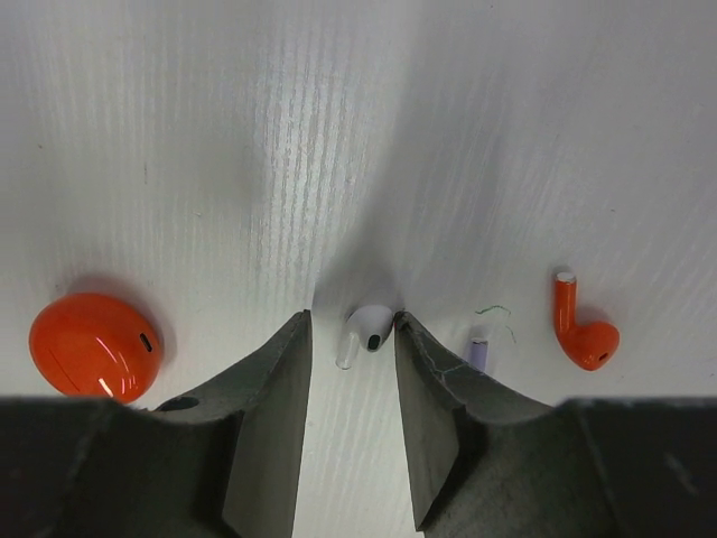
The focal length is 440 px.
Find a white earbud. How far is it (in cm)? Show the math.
Location: (366, 327)
Opposite edges: (344, 327), (380, 345)
Span in pixels = √((380 - 344)² + (345 - 327)²) = 40 px
Real span ≈ 1.4 cm
Depth = focal length · real span / span in pixels = 440 · 1.4 / 40 = 15.4 cm
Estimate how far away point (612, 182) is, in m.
0.12
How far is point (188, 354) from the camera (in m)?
0.18
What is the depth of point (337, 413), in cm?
17.7
